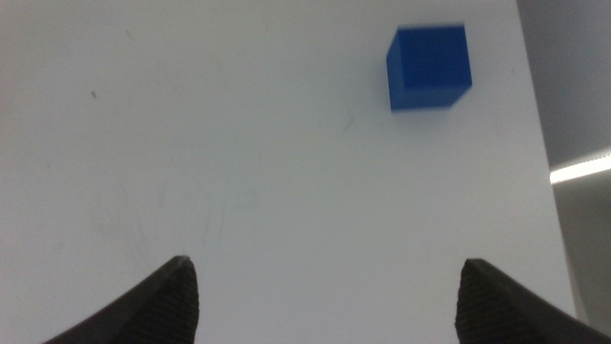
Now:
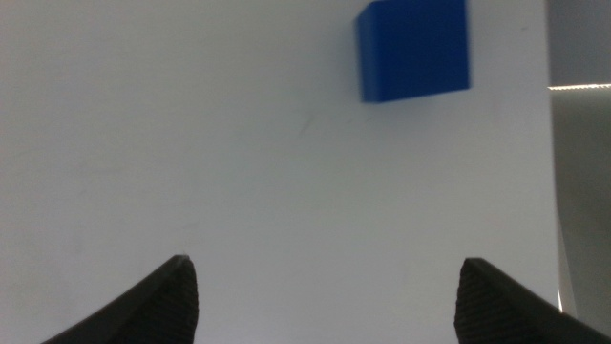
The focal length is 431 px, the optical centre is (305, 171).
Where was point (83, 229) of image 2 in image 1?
[163, 190]
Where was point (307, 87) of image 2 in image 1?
[349, 97]
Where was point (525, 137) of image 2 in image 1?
[523, 148]
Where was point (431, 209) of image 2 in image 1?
[447, 201]
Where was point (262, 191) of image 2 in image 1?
[307, 173]
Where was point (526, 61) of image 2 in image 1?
[517, 91]
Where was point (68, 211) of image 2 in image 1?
[155, 174]
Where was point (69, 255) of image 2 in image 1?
[147, 211]
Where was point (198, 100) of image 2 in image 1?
[267, 101]
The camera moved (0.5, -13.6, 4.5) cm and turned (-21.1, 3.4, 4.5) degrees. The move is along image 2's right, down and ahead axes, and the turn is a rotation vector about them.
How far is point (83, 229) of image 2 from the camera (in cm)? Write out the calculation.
Match in image 1: (163, 190)
Lens distortion: small
Without the rotation = (163, 190) rotated by (21.1, -3.4, -4.5) degrees = (121, 38)
Parallax in y = 38 - 229 = -191 px
Pixels from centre = 38 - 171 = -133 px
Depth = (focal length * move down - pixels from centre * move ahead) / parallax = (431 * (-13.6) - (-133) * 4.5) / (-191) = (-5861.6 - (-598.5)) / (-191) = -5263.1 / (-191) = 27.6 cm
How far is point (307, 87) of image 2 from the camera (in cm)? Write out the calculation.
Match in image 1: (349, 97)
Lens distortion: small
Without the rotation = (349, 97) rotated by (21.1, -3.4, -4.5) degrees = (314, -88)
Parallax in y = -88 - 87 = -175 px
Pixels from centre = -88 - 171 = -259 px
Depth = (focal length * move down - pixels from centre * move ahead) / parallax = (431 * (-13.6) - (-259) * 4.5) / (-175) = (-5861.6 - (-1165.5)) / (-175) = -4696.1 / (-175) = 26.8 cm
